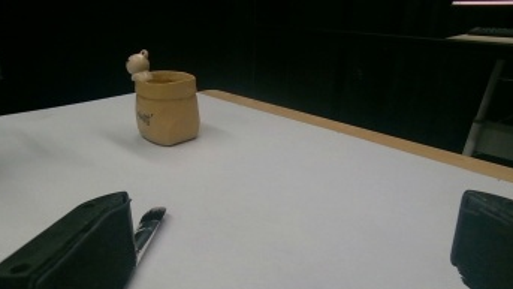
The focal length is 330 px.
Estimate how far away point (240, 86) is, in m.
1.469
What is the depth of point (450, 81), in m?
1.700
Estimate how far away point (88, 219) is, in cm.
7.0
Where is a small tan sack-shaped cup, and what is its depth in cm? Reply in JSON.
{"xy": [166, 111], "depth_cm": 38.3}
